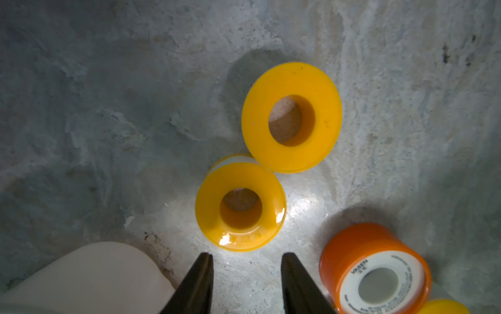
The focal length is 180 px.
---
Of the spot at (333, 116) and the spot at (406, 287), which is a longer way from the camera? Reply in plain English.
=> The spot at (406, 287) is the more distant one.
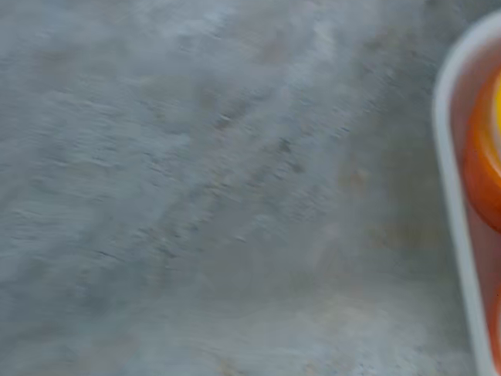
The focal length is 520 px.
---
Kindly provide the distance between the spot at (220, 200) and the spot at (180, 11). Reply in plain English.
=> 10.4 centimeters or so.
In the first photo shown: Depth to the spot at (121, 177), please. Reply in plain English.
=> Around 13.4 centimeters.
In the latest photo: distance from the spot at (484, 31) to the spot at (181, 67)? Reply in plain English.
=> Just about 16.6 centimeters.
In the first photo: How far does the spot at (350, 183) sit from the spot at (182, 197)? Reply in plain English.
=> About 13.1 centimeters, straight-line.
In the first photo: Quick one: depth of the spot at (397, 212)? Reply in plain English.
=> It's about 14.1 centimeters away.
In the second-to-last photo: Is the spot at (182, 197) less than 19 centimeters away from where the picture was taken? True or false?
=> True.
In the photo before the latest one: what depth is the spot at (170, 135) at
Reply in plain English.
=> 12.7 centimeters.
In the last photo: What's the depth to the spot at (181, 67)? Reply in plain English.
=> The camera is 30.3 centimeters from the spot at (181, 67).
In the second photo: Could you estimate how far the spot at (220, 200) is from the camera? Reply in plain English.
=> I'd estimate 28.2 centimeters.
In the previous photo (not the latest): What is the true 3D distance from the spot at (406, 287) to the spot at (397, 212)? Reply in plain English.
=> Roughly 5.1 centimeters in a straight line.
